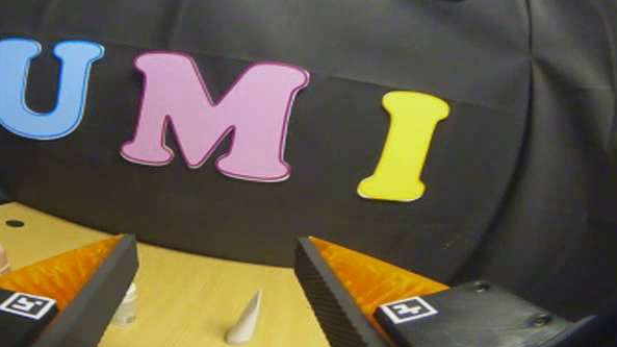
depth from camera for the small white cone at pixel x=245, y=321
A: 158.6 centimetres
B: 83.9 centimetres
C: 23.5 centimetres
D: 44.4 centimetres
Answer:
D
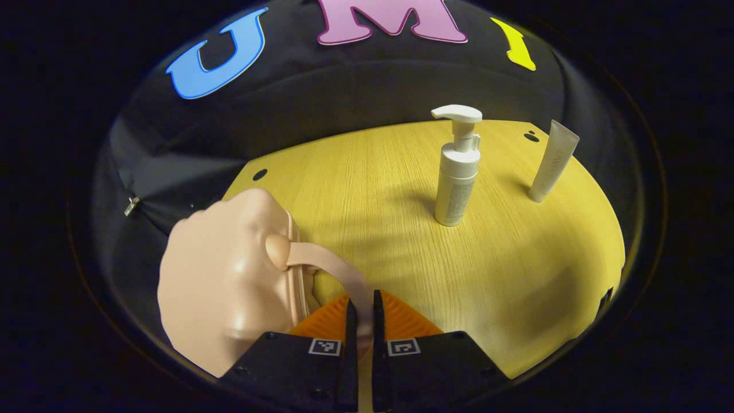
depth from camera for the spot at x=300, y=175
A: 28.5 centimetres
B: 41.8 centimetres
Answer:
B
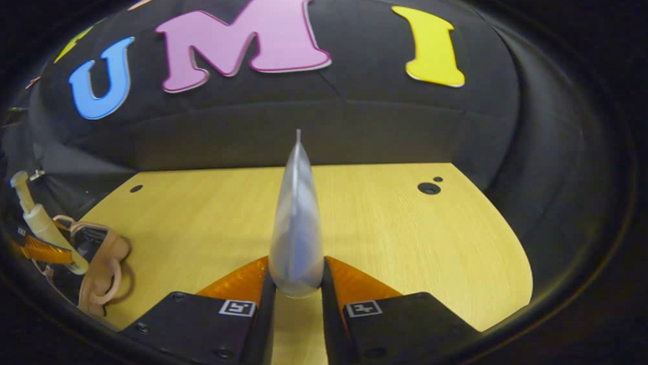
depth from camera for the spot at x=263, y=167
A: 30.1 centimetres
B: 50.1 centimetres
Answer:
B
